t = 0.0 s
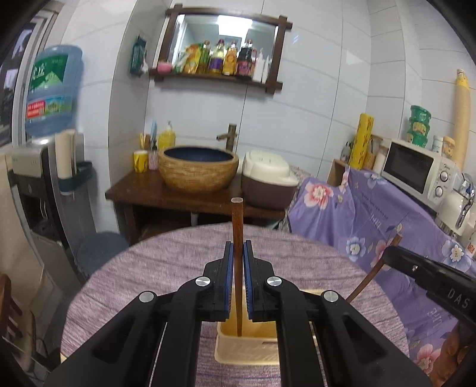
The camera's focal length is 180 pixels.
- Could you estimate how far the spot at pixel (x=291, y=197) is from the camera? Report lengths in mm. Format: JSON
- {"estimate_mm": 736}
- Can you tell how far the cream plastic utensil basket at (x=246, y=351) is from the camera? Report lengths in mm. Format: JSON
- {"estimate_mm": 170}
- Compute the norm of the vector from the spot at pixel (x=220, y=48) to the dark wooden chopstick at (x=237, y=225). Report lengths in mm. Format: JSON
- {"estimate_mm": 1061}
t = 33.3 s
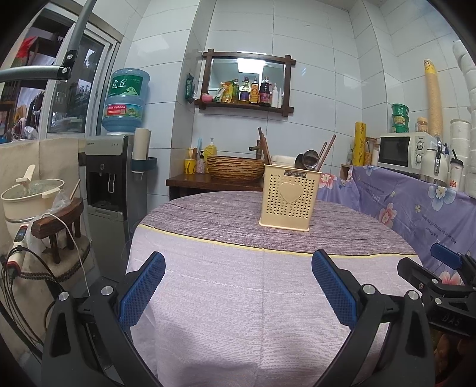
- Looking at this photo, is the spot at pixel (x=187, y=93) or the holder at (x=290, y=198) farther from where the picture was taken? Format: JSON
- {"estimate": "spot at pixel (x=187, y=93)"}
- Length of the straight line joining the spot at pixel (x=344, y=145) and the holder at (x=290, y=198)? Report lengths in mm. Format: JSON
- {"estimate_mm": 1314}
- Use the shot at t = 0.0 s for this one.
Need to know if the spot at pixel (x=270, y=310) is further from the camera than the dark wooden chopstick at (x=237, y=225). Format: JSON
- {"estimate": false}
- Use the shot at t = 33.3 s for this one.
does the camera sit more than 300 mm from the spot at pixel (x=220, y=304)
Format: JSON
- {"estimate": false}
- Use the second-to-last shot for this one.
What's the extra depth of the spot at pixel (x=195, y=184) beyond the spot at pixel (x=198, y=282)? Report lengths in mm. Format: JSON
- {"estimate_mm": 639}
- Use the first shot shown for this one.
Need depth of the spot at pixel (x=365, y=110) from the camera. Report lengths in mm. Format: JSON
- {"estimate_mm": 1001}
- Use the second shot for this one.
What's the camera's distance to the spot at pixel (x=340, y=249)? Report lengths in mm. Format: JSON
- {"estimate_mm": 352}
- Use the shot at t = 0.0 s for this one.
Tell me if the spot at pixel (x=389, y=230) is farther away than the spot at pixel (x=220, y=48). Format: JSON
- {"estimate": false}
